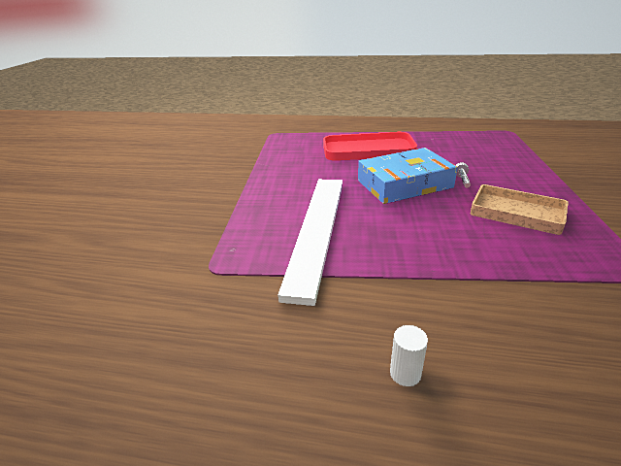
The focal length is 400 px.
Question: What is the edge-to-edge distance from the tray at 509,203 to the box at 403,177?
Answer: 25 mm.

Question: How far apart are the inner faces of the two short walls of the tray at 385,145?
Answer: 103 mm.

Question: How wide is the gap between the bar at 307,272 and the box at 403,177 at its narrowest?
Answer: 19 mm.

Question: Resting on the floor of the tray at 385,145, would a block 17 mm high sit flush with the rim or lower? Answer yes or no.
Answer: No.

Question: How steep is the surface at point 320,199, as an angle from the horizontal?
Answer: 0°.

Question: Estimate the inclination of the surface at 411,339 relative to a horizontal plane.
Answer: 0°.

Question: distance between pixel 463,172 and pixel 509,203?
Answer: 58 mm.

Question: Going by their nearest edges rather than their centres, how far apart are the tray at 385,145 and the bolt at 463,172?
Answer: 61 mm.

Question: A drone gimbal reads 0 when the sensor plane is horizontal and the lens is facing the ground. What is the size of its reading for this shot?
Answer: 56°.

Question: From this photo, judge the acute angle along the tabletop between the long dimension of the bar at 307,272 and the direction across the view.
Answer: 80°.

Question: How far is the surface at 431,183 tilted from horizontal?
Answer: 90°.

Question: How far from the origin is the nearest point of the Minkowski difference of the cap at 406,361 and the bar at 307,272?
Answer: 64 mm.

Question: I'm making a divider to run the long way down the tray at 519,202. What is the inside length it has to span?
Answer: 68 mm.

